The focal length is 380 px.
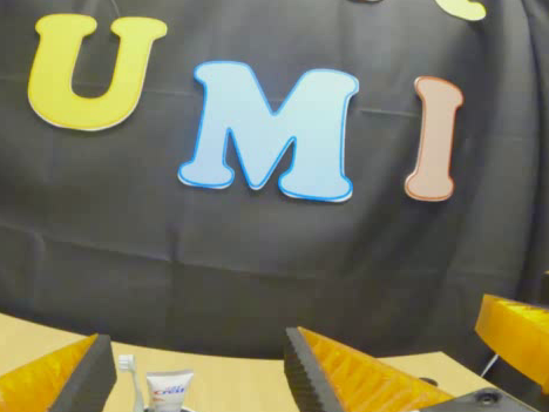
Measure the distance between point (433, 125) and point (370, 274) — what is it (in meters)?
0.459

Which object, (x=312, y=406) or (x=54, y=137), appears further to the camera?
(x=54, y=137)

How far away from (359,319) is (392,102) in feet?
2.055

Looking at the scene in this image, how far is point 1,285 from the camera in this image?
0.751 metres

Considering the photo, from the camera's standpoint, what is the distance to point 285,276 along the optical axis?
2.900 ft

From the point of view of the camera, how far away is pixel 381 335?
2.983 feet

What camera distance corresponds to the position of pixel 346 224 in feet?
2.981

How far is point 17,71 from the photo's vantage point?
0.748 meters

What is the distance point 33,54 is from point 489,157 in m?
1.305

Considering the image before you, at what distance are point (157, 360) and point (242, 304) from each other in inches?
10.48

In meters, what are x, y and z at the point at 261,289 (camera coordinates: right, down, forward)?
(-0.027, 0.225, 0.874)

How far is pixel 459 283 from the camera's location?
0.948 m

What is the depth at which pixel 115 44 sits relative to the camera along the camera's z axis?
80.5cm

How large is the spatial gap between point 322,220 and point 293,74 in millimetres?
411

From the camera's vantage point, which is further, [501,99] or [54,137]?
[501,99]

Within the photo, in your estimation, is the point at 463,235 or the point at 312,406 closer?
the point at 312,406

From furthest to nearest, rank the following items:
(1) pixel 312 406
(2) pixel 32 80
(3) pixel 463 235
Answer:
(3) pixel 463 235
(2) pixel 32 80
(1) pixel 312 406

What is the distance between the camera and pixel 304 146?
88.3 cm

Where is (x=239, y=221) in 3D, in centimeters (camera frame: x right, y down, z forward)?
(-7.9, 4.0, 86.2)

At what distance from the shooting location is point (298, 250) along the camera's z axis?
0.888 metres

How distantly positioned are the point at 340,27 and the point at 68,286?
103.5 cm

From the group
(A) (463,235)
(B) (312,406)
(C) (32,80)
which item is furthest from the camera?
(A) (463,235)

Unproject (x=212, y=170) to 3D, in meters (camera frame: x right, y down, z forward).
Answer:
(-0.140, -0.091, 0.847)
